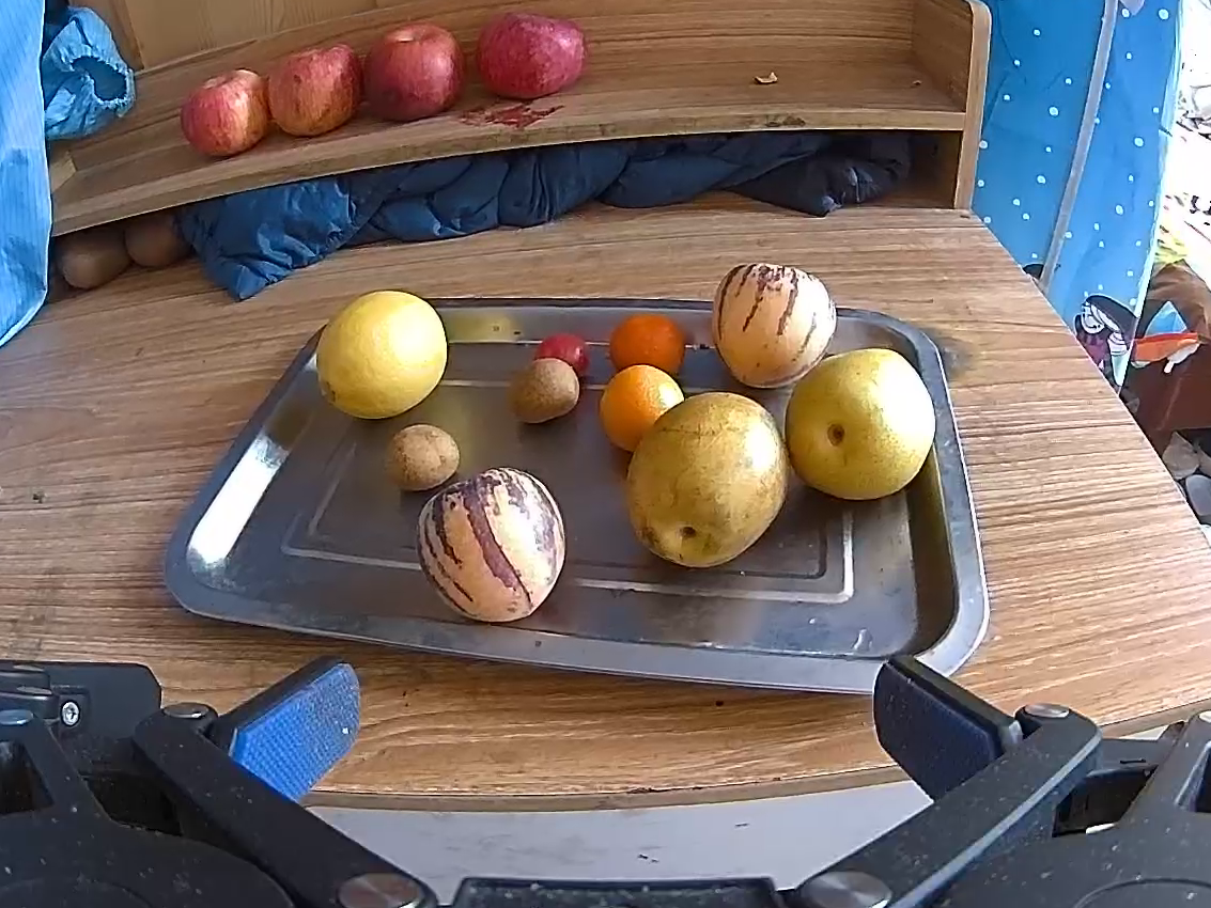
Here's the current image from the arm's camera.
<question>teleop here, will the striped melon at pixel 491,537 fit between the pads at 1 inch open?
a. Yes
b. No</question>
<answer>b. No</answer>
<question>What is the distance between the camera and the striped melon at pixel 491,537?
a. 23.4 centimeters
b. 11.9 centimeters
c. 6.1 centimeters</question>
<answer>a. 23.4 centimeters</answer>
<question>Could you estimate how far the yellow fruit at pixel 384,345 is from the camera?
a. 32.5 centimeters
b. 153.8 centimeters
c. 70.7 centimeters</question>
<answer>a. 32.5 centimeters</answer>
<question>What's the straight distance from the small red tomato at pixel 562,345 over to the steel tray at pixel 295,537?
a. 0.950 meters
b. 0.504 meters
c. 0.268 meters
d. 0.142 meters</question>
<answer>d. 0.142 meters</answer>
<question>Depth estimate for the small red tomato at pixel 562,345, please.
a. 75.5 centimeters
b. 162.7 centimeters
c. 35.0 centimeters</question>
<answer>c. 35.0 centimeters</answer>
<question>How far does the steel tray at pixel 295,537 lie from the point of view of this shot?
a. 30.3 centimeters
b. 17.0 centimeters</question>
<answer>a. 30.3 centimeters</answer>
